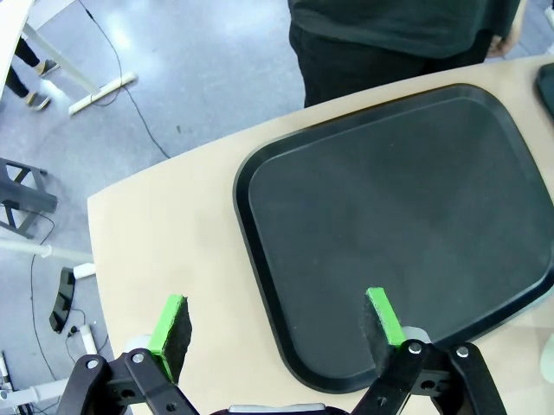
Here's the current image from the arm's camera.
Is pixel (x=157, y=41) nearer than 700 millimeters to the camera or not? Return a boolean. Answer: false
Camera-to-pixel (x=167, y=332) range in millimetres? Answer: Depth: 105 millimeters.
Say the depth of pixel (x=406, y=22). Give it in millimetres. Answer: 314 millimeters or so.
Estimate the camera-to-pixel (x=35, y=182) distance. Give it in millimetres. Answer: 1392 millimeters from the camera.
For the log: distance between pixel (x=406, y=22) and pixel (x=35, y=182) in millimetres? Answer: approx 1869 millimeters
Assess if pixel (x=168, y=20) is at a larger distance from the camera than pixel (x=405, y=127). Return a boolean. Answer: true
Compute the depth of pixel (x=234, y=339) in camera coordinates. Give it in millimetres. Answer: Looks like 300 millimeters.
